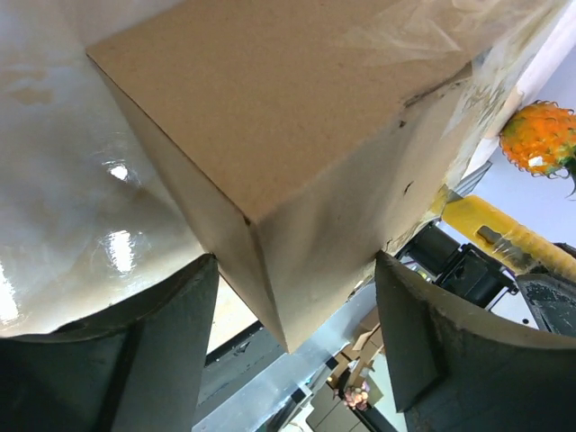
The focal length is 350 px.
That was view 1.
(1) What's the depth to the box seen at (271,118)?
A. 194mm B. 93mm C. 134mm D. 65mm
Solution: D
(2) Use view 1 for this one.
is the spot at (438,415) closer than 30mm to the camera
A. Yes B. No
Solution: B
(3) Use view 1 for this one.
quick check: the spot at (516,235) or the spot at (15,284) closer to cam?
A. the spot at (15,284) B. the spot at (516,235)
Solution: A
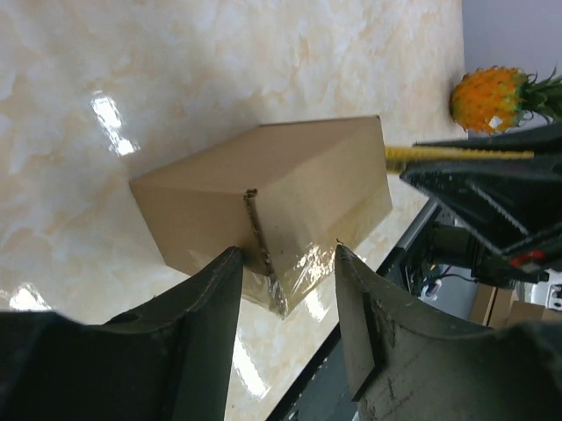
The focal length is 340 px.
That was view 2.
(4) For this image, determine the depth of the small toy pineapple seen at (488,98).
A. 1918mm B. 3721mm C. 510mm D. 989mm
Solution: C
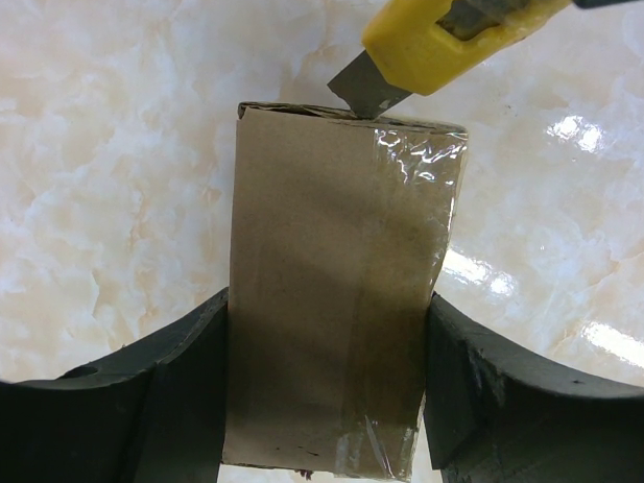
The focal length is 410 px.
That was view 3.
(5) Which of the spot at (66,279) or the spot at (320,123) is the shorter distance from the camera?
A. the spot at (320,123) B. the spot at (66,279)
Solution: A
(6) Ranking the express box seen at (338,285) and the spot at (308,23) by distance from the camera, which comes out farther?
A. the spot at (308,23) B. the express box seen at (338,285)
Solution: A
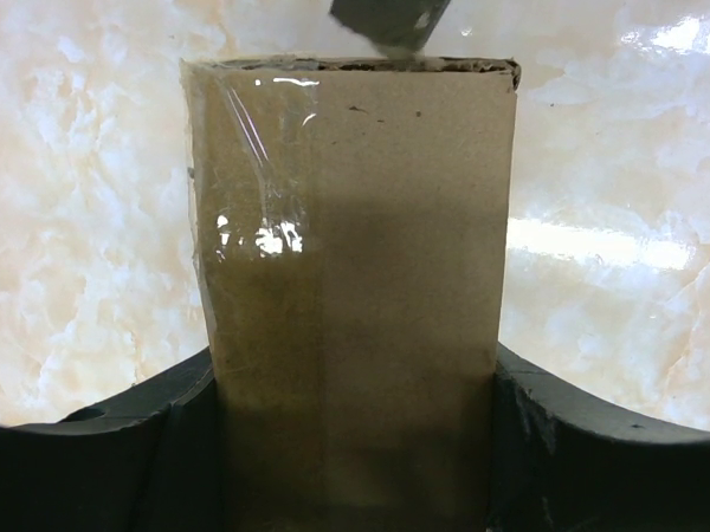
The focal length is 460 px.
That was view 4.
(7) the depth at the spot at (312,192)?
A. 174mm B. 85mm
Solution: B
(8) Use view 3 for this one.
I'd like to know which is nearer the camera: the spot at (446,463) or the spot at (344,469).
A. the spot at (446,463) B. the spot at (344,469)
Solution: A
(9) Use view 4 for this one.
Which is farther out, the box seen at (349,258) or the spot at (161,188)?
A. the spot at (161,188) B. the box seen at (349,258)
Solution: A
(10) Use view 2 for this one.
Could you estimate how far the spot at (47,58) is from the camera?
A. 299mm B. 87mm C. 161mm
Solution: C
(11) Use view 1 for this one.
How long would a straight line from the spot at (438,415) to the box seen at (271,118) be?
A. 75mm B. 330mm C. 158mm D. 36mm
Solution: A
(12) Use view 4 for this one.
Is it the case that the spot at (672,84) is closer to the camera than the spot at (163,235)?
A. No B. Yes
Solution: B
